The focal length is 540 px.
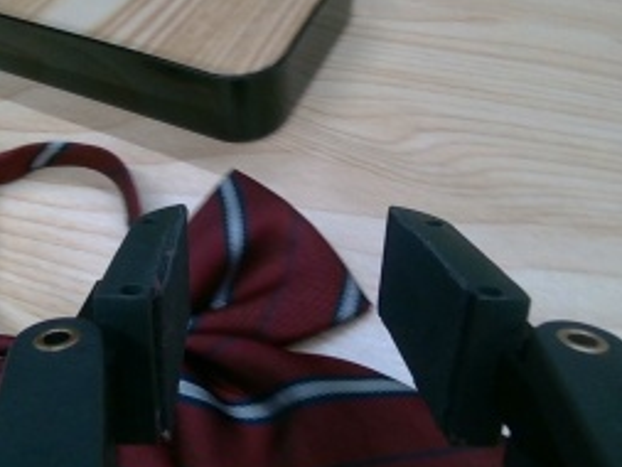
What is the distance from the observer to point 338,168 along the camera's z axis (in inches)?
7.22

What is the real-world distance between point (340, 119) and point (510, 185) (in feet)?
0.200

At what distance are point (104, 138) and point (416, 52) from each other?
12.5 cm

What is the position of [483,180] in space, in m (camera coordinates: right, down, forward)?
(0.055, -0.017, 0.181)

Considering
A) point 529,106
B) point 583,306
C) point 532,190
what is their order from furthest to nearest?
point 529,106
point 532,190
point 583,306

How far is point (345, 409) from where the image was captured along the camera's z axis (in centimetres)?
12.9

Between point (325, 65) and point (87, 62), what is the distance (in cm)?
9.0

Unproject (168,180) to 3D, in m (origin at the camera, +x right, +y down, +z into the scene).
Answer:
(-0.049, -0.018, 0.180)

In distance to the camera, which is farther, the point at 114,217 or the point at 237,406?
the point at 114,217

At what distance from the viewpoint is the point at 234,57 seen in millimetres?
200

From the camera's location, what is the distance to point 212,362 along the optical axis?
136 millimetres

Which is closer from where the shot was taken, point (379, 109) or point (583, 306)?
point (583, 306)

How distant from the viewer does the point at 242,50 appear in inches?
7.97

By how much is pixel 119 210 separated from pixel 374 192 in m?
0.085

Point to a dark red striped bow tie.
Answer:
(301,453)

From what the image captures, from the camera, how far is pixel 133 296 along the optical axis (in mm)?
69

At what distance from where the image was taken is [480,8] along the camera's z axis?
23.1 centimetres

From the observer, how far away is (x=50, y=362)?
0.061 metres
